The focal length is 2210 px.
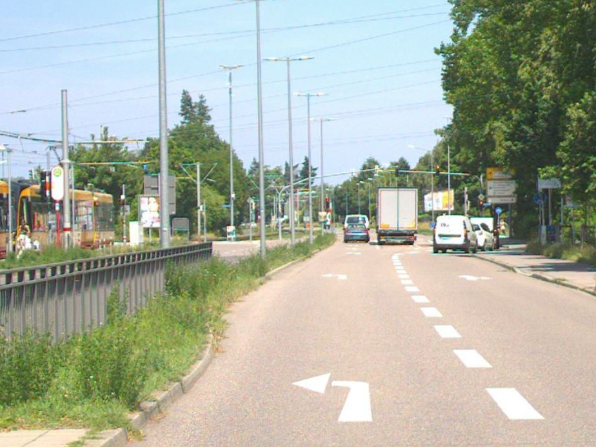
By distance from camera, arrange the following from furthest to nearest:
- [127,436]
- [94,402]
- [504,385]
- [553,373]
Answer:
[553,373], [504,385], [94,402], [127,436]

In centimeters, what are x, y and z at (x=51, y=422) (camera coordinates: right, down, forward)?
(-165, 132, 1483)

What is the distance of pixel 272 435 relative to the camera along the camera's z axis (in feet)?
50.3

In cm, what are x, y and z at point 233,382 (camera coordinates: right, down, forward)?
(-58, 144, 2013)

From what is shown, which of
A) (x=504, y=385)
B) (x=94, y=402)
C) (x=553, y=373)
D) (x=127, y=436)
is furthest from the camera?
(x=553, y=373)

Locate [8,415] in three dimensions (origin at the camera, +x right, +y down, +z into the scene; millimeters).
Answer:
(-1973, 1298, 15128)

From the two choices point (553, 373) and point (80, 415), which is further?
point (553, 373)

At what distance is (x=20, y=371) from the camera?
15.6 meters

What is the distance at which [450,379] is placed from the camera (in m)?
20.4

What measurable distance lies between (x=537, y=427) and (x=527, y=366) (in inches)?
272

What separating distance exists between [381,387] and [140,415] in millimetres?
4716

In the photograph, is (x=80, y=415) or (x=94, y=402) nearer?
(x=80, y=415)

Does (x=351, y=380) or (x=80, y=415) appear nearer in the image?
(x=80, y=415)

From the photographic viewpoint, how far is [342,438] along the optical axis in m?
15.1

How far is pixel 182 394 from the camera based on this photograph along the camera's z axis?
17.6 metres

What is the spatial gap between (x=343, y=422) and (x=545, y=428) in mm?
1536

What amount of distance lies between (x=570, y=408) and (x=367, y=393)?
6.75 feet

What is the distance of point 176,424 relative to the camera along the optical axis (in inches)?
637

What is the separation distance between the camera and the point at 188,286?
30.4m

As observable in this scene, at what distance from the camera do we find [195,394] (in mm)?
18424

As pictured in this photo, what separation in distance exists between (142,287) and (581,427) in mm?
13994

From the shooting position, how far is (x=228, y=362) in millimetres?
22864

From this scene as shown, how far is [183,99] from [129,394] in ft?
86.3
